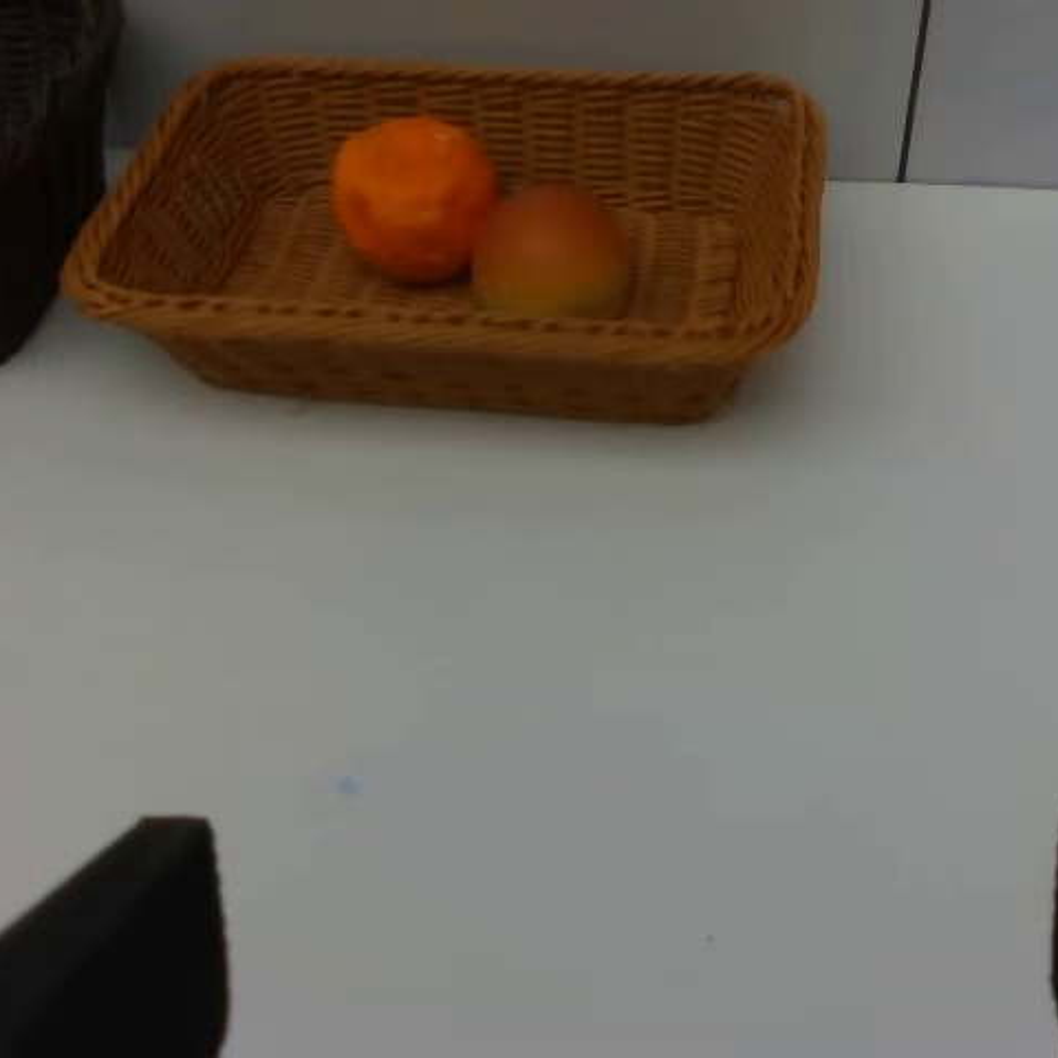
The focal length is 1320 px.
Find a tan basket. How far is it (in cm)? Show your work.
Location: (461, 364)
Endpoints: (84, 227), (820, 253)
Size in pixels = √((820 − 84)² + (253 − 227)²) = 736 px
Real size ≈ 30.1 cm
Distance = focal length × real size / size in pixels = 1320 × 30.1 / 736 = 54.0 cm
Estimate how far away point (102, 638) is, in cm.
49.4
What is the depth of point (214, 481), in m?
0.548
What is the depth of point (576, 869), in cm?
42.1
